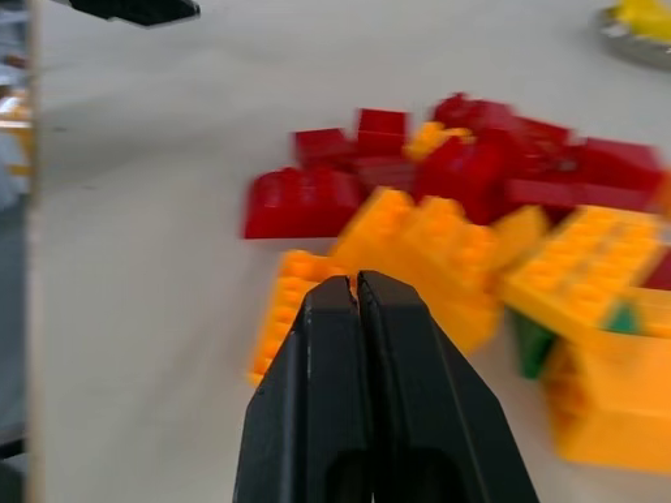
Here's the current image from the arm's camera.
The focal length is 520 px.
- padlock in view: no
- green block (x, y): (529, 345)
